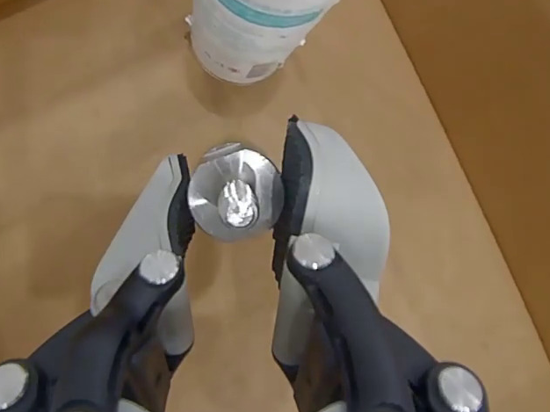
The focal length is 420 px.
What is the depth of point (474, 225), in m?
0.18
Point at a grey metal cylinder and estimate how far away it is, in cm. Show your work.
Position in the image: (235, 194)
Edges: (214, 237), (257, 151)
Span in pixels = sqrt((257 - 214)^2 + (237 - 151)^2) = 96 px
Actual span: about 2.5 cm
Depth = focal length * actual span / span in pixels = 420 * 2.5 / 96 = 10.9 cm
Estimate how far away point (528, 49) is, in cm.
13.1
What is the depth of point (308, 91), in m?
0.18
